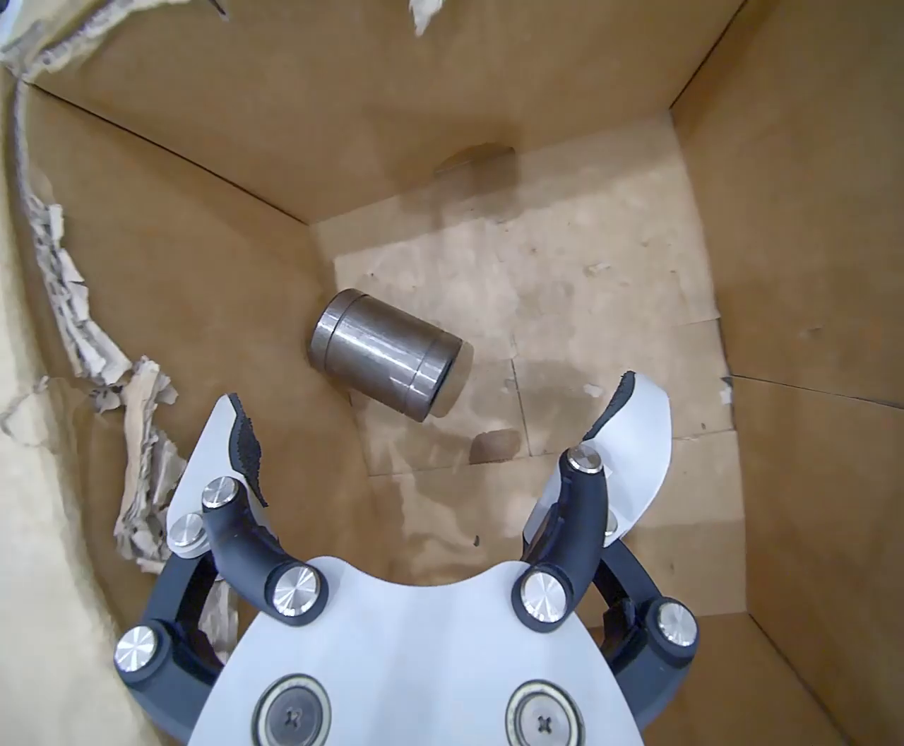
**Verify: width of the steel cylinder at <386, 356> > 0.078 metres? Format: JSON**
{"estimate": false}

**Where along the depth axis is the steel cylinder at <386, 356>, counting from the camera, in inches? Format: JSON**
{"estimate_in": 6.7}

